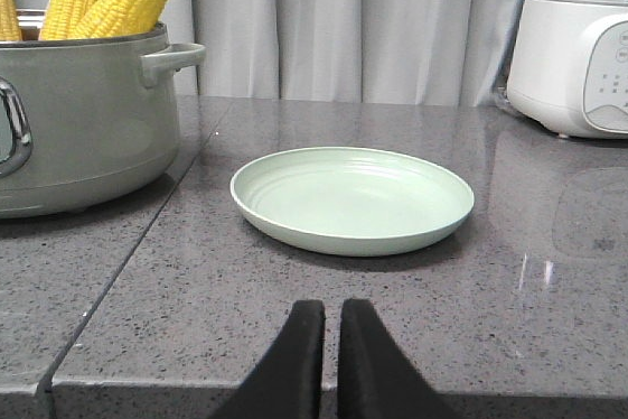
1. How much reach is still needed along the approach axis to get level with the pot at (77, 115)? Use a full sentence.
Projected onto the approach axis, the distance from the fingertips to the pot at (77, 115) comes to 29.1 cm.
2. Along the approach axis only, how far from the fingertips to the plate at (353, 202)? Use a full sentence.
The fingertips would draw level with the plate at (353, 202) after a forward move of 34.5 cm.
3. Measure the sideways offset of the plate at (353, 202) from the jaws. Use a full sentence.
Lining my fingers up with the plate at (353, 202) takes a sideways move of 2.0 cm right.
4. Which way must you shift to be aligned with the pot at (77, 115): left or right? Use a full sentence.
To grasp the pot at (77, 115), the jaws have to slide left.
